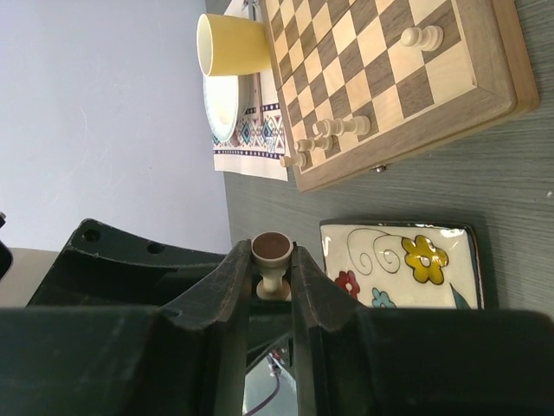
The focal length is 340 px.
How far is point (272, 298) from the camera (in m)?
0.15
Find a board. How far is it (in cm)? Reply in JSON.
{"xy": [343, 65], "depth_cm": 32.9}
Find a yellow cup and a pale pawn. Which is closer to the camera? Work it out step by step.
Yellow cup: at (231, 43), depth ~ 45.4 cm
Pale pawn: at (428, 39), depth ~ 22.9 cm
Comparison: 22.9 < 45.4
Answer: pale pawn
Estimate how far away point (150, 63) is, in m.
0.80
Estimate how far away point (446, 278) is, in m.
0.27
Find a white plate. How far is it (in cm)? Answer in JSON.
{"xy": [226, 93], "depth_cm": 69.0}
